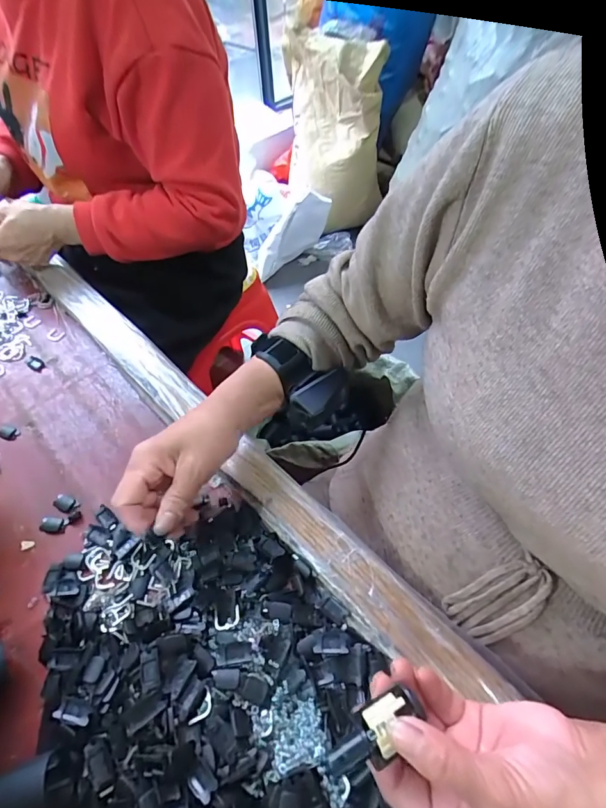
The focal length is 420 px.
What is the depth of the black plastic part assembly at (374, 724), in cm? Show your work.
Opposite edges: (405, 685), (336, 777)
Real size: about 5.8 cm
Size in pixels = sqrt((405 - 336)^2 + (777 - 685)^2) = 115 px
Distance = focal length * real size / size in pixels = 420 * 5.8 / 115 = 21.2 cm
